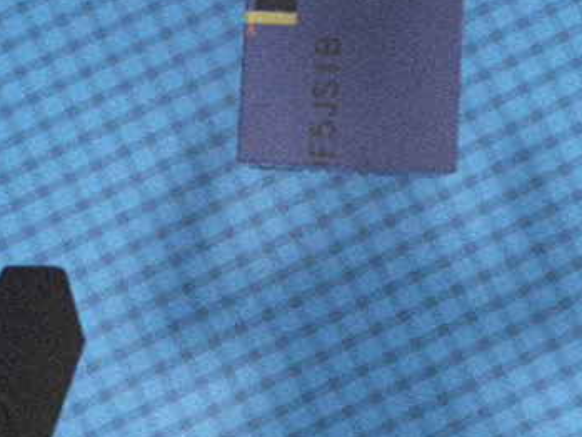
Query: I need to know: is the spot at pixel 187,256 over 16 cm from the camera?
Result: yes
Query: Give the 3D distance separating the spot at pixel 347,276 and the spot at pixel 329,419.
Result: 4.1 cm
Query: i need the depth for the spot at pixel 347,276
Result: 22.9 cm
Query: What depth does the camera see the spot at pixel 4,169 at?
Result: 23.4 cm
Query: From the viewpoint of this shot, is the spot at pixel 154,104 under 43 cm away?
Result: yes
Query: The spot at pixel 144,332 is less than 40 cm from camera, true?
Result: yes
